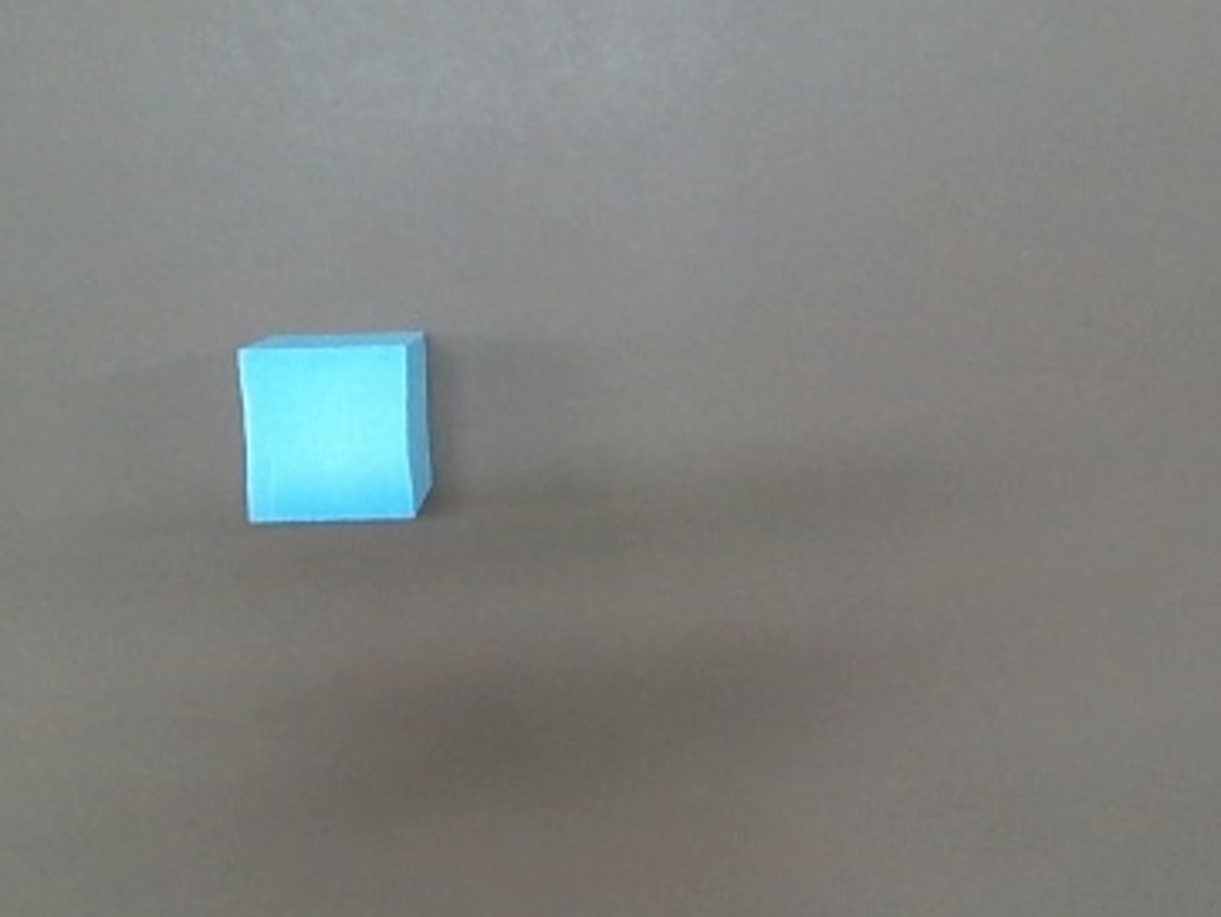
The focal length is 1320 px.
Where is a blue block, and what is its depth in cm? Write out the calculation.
Location: (333, 404)
Edge pixels: (333, 338), (340, 520)
Size in pixels = √((340 − 333)² + (520 − 338)²) = 182 px
Actual size ≈ 6.2 cm
Depth = focal length × actual size / size in pixels = 1320 × 6.2 / 182 = 45.0 cm
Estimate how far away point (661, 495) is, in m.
0.524
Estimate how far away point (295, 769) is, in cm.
53.9
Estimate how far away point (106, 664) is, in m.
0.525
